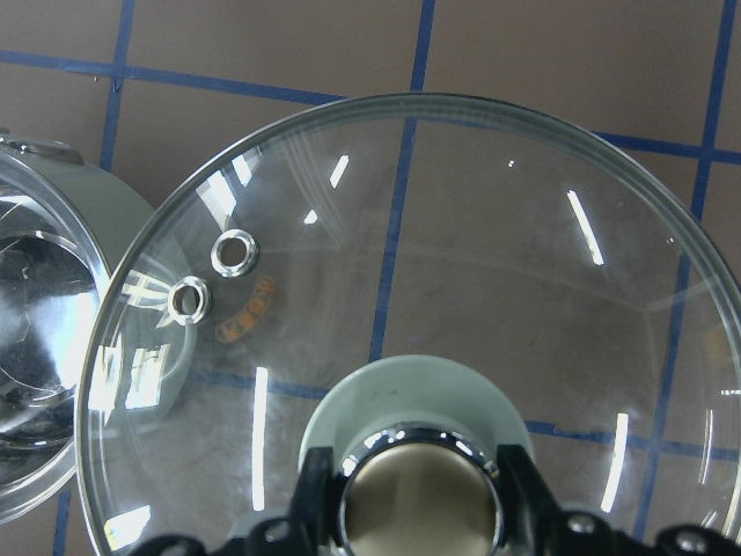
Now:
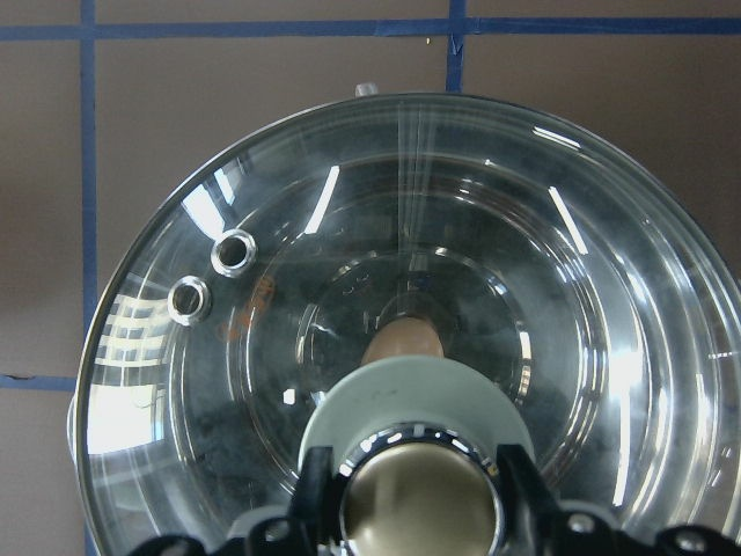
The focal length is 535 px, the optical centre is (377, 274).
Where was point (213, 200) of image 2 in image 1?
moved
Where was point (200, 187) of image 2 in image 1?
moved
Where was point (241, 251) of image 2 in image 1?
moved
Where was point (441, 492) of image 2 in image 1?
moved
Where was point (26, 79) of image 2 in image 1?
out of view
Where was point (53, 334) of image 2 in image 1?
out of view
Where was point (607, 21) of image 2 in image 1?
[228, 82]
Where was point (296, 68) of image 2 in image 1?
out of view
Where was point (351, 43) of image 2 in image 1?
[39, 73]
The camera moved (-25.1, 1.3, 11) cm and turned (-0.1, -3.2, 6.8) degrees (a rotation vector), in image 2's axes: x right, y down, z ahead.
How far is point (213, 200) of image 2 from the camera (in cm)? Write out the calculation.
Same point in image 1: it moved, so can't triangulate
Depth by eye: about 20.5 cm
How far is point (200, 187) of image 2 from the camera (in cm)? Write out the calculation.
Same point in image 1: it moved, so can't triangulate
Depth by eye: about 19.7 cm
